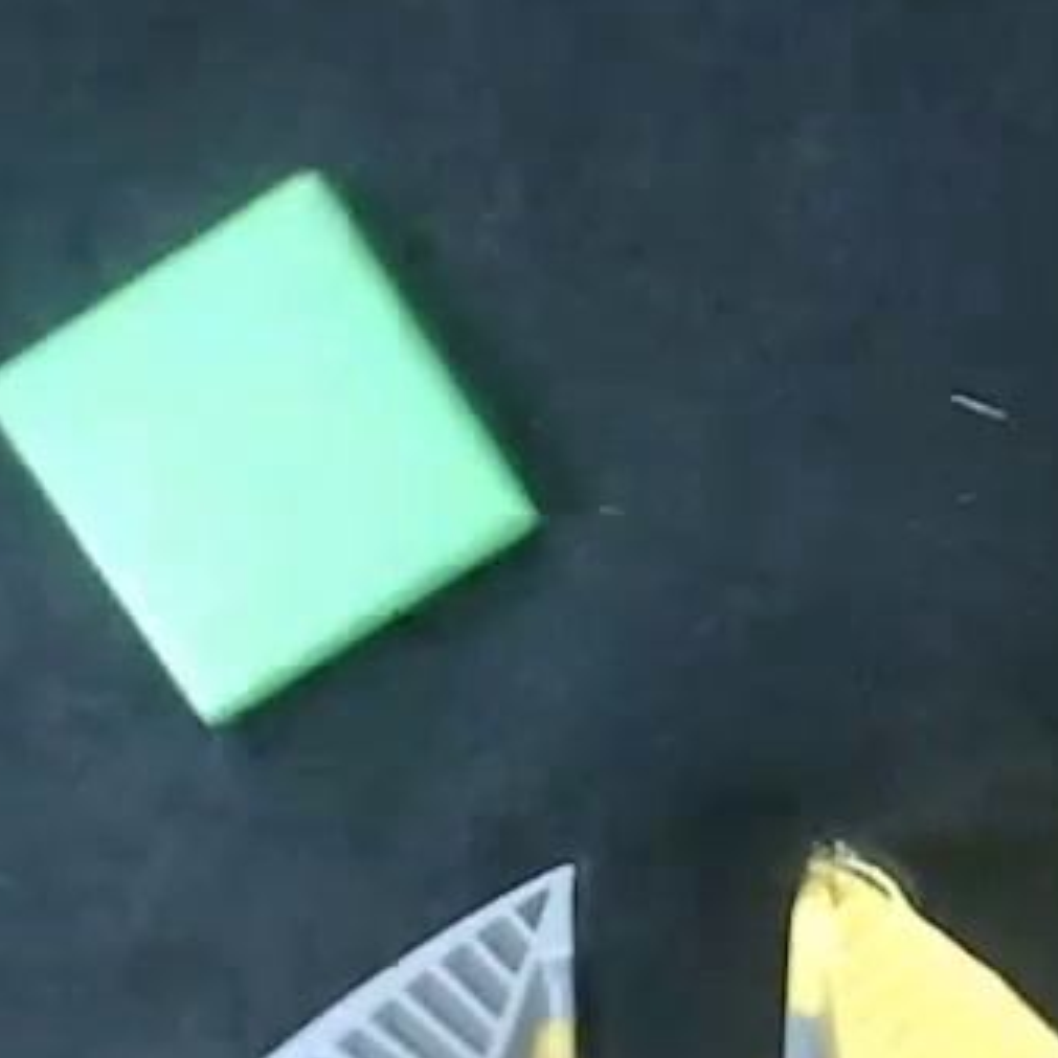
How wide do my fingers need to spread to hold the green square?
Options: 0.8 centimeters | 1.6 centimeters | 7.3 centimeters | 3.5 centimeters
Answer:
3.5 centimeters
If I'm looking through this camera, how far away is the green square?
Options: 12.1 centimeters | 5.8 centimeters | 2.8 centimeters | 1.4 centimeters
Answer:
12.1 centimeters
